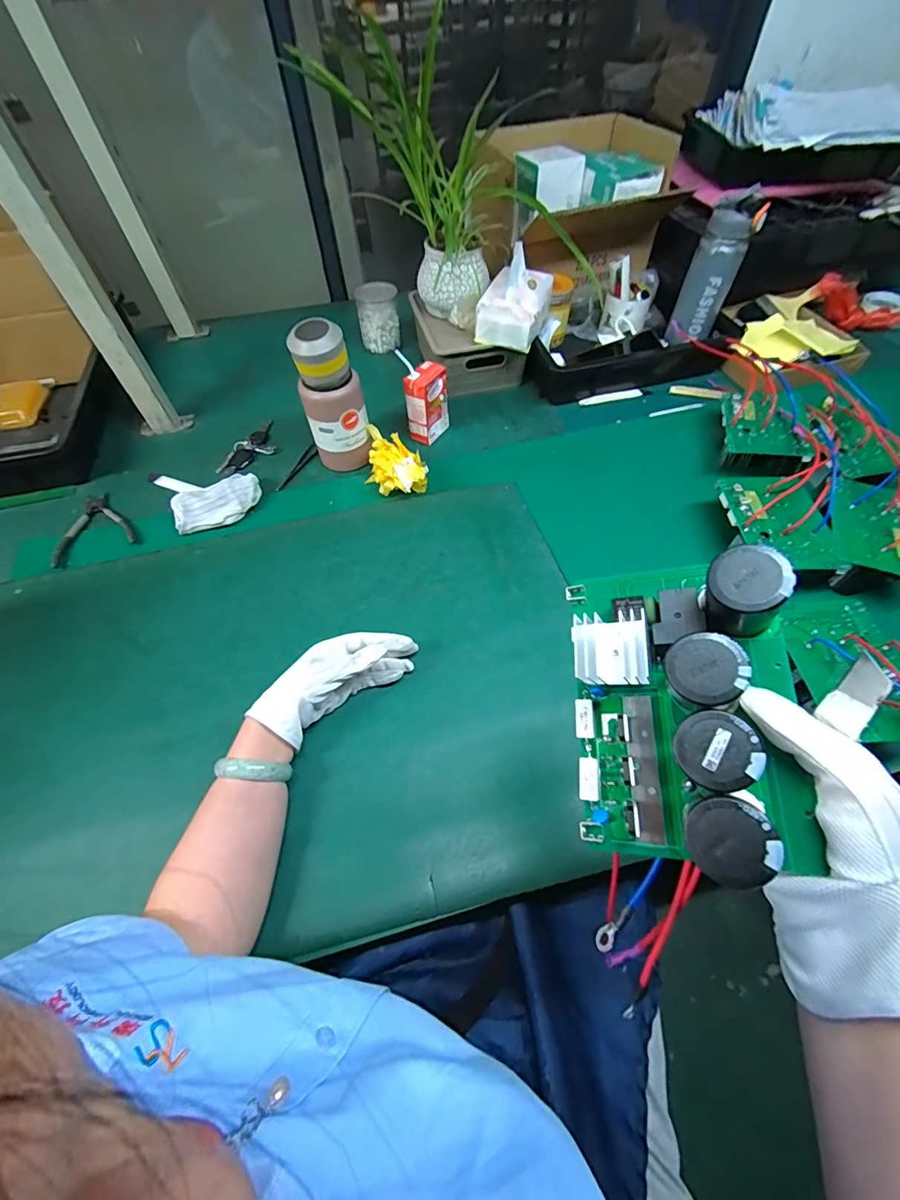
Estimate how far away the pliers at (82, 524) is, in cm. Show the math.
Edge pixels: (50, 565), (139, 536)
Real size across the line of sight ≈ 13.6 cm
Apparent size = √((139 − 50)² + (565 − 536)²) = 94 px
Focal length ≈ 450 px
Distance from the camera = focal length × real size / apparent size = 450 × 13.6 / 94 = 65.1 cm
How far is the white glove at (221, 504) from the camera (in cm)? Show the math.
Edge pixels: (173, 519), (262, 490)
Real size across the line of sight ≈ 13.9 cm
Apparent size = √((262 − 173)² + (519 − 490)²) = 94 px
Distance from the camera = focal length × real size / apparent size = 450 × 13.9 / 94 = 66.5 cm
